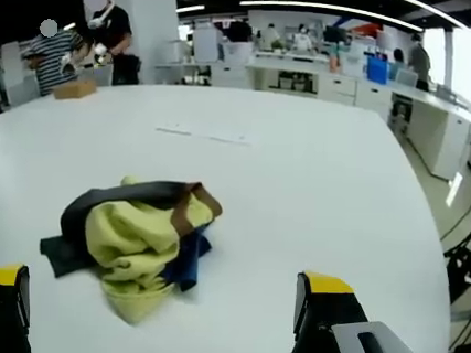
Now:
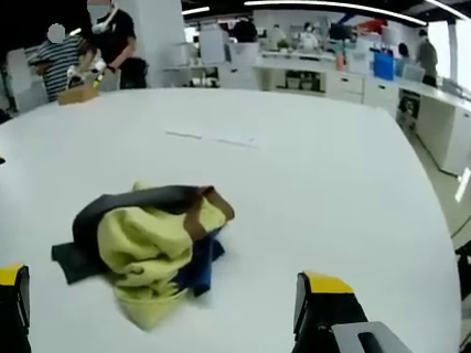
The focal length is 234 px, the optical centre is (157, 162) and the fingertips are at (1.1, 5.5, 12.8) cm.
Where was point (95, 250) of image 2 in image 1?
[83, 244]
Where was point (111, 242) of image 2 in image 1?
[99, 236]
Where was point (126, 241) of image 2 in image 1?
[114, 235]
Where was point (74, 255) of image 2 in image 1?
[62, 248]
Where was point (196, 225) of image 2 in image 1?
[183, 221]
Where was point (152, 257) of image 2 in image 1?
[139, 251]
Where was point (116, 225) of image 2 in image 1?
[104, 219]
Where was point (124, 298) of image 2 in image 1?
[111, 292]
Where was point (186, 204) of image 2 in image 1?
[174, 200]
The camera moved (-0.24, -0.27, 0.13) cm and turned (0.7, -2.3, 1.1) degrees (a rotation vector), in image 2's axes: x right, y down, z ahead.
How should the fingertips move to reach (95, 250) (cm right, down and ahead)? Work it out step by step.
In image 1: (83, 244)
Lens distortion: small
Corrected for the turn = (83, 244) rotated by (-0.7, 2.3, -1.1) degrees = (95, 248)
Shift in y = 248 − 250 = -2 px, too small to triangulate
Depth ≈ 28.8 cm
Right of the camera ≈ -8.3 cm
Down from the camera ≈ 11.8 cm
From the fingertips = (right, down, depth) − fingertips = (-8.3, 11.8, 28.8) − (1.1, 5.5, 12.8) = (-9.4, 6.3, 16.0) cm
Would closing now pinch that exact spot? no
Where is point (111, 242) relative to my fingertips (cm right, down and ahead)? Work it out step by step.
In image 1: (99, 236)
Lens distortion: small
Corrected for the turn = (99, 236) rotated by (-0.7, 2.3, -1.1) degrees = (110, 239)
Shift in y = 239 − 242 = -3 px, too small to triangulate
Depth ≈ 24.9 cm
Right of the camera ≈ -5.1 cm
Down from the camera ≈ 9.0 cm
From the fingertips = (right, down, depth) − fingertips = (-5.1, 9.0, 24.9) − (1.1, 5.5, 12.8) = (-6.2, 3.5, 12.1) cm
Would closing now pinch that exact spot? no
